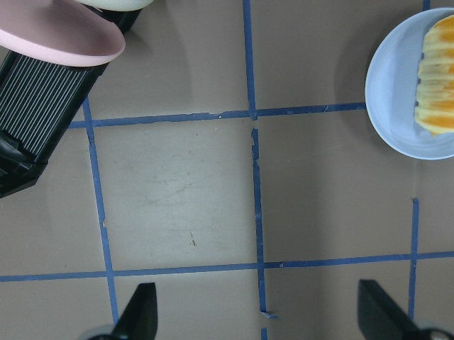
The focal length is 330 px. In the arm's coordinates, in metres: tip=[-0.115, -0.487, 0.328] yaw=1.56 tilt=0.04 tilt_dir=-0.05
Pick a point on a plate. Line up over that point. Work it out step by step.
Plate: at (391, 81)
Going straight down, the gripper lands at: (239, 176)
Error right in the image ≈ 0.220 m
Error up in the image ≈ 0.133 m
Image right, in the arm's axes = (cos(yaw), sin(yaw)) = (cos(1.56), sin(1.56)) = (0.011, 1.000)
Image up, in the arm's axes = (-sin(yaw), cos(yaw)) = (-1.000, 0.011)
Move = error right * image right + error up * image up = 0.220 * (0.011, 1.000) + 0.133 * (-1.000, 0.011) = (-0.131, 0.221) m
New position = tip + move = (-0.115, -0.487) + (-0.131, 0.221) = (-0.246, -0.266) m
Distance to move = sqrt((-0.131)^2 + 0.221^2) = 0.257 m
Lined up to begin with (within 0.02 m)? 0.257 >= 0.02, so no
